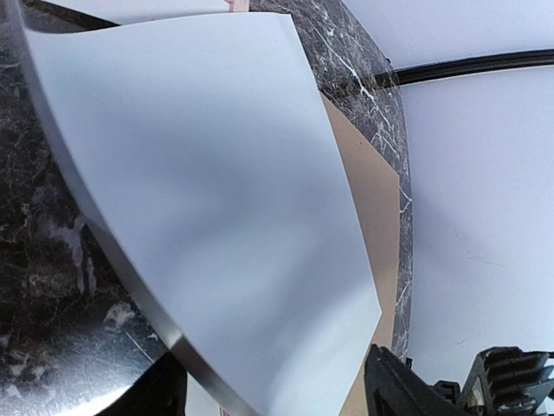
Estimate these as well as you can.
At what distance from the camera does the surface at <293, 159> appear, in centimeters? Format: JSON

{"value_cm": 23.1}

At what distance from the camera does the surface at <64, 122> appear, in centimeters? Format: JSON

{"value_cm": 9.8}

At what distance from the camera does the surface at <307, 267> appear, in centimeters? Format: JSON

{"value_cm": 23.9}

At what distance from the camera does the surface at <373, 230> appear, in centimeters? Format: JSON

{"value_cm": 37.2}

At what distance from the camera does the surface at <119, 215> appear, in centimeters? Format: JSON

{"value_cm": 11.8}

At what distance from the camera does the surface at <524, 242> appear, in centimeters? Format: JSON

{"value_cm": 48.8}

